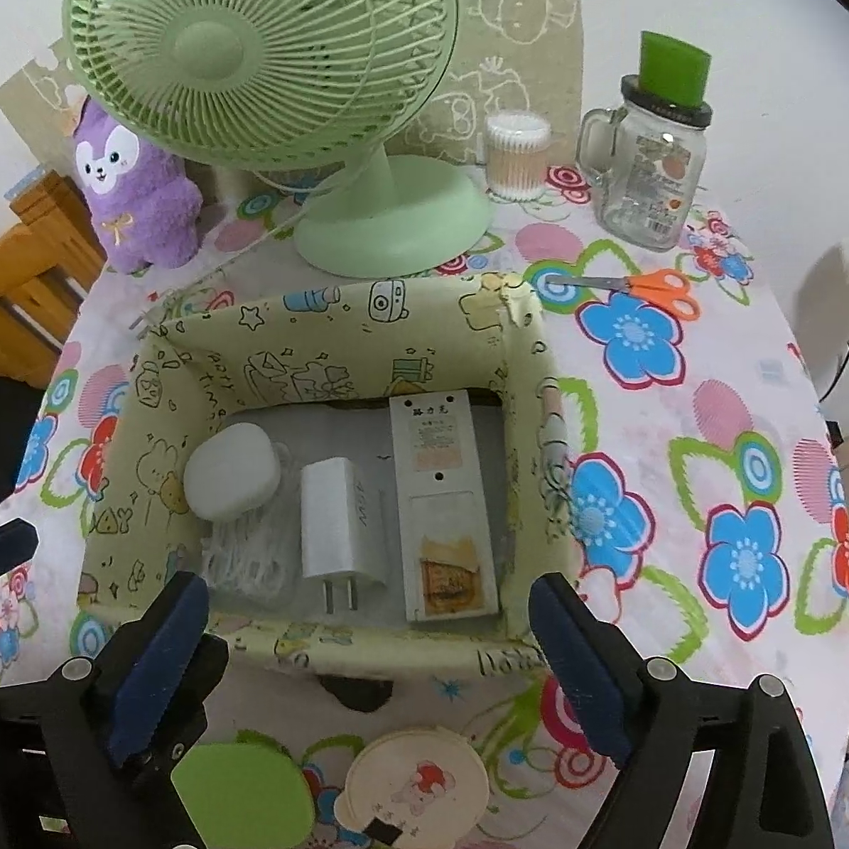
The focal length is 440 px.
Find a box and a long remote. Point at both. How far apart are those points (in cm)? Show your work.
Box: pixel (300, 644), depth ≈ 13.3 cm
Long remote: pixel (442, 513), depth ≈ 20.7 cm
Gap across the image ≈ 6.8 cm
Depth gap = 20.7 − 13.3 = 7.4 cm
Straight-line distance = √(gap across the image² + depth gap²) = √(6.8² + 7.4²) = 10.0 cm
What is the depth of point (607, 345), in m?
0.254
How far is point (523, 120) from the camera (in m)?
0.270
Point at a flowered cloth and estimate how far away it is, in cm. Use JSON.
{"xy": [691, 413], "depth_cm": 22.4}
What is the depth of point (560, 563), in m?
0.124
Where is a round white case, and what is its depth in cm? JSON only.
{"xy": [233, 470], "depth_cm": 20.9}
